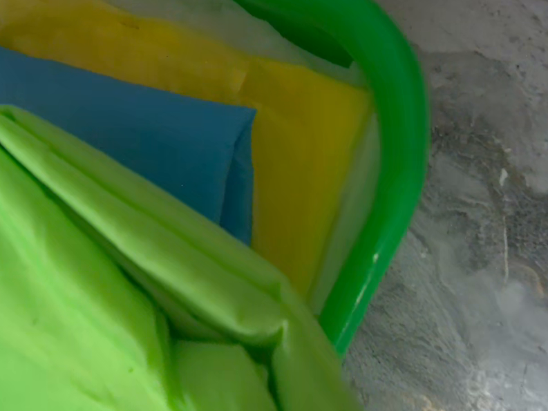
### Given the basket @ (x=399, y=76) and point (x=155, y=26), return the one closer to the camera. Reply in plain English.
The basket @ (x=399, y=76), I think.

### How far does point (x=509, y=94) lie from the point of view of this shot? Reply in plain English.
Maybe 210 mm.

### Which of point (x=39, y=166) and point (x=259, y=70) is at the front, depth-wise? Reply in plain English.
Looks like point (x=39, y=166).

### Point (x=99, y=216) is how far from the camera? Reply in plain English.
About 90 mm from the camera.

